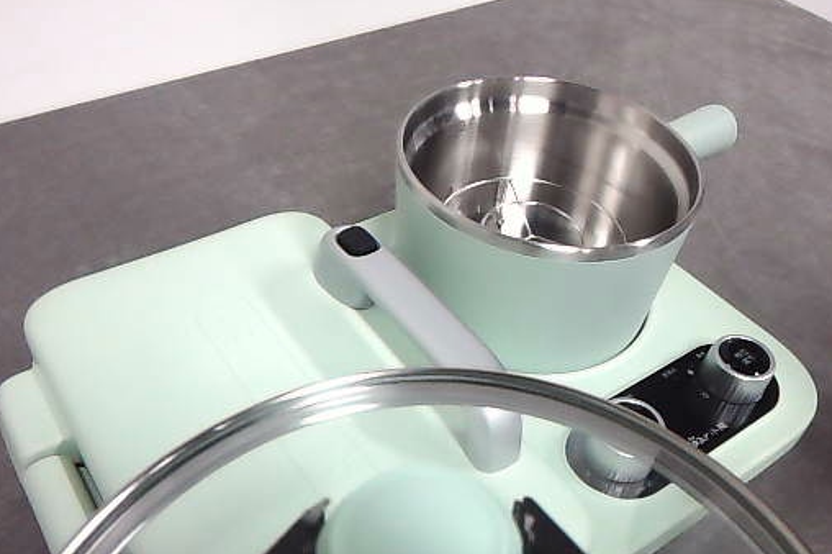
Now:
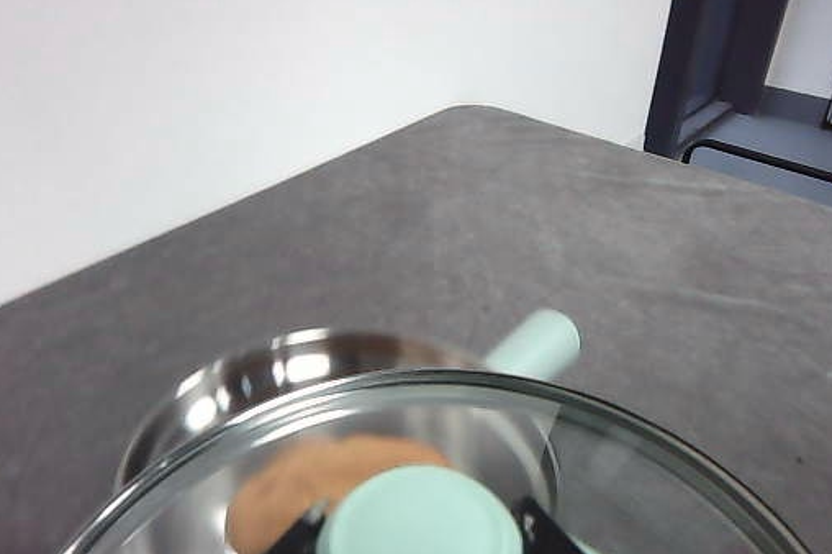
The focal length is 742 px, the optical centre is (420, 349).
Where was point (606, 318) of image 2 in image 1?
[765, 160]
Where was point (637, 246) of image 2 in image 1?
[813, 109]
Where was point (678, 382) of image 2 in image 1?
[815, 219]
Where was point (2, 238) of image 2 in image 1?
[278, 0]
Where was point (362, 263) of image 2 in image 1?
[557, 77]
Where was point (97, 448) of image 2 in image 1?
[336, 170]
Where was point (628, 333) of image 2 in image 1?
[781, 175]
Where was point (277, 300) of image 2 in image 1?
hidden
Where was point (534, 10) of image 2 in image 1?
out of view
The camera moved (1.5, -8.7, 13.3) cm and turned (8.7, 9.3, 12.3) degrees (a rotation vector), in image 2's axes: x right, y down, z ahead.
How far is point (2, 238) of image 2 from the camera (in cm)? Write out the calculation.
Same point in image 1: (278, 0)
Lens distortion: small
Corrected for the turn = (278, 0) rotated by (-8.7, -9.3, -12.3) degrees = (100, 165)
Shift in x = 100 - 2 = 98 px
Pixels from centre = 100 - 420 = -320 px
Depth = (focal length × move right - pixels from centre × move ahead) / shift = (742 × 1.5 - (-320) × 13.3) / 98 = (1113 - (-4256)) / 98 = 5369 / 98 = 54.8 cm
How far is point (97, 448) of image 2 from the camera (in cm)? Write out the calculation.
Same point in image 1: (336, 170)
Lens distortion: small
Corrected for the turn = (336, 170) rotated by (-8.7, -9.3, -12.3) degrees = (190, 316)
Shift in y = 316 - 448 = -132 px
Pixels from centre = 316 - 349 = -33 px
Depth = (focal length × move down - pixels from centre × move ahead) / shift = (742 × (-8.7) - (-33) × 13.3) / (-132) = (-6455.4 - (-438.9)) / (-132) = -6016.5 / (-132) = 45.6 cm
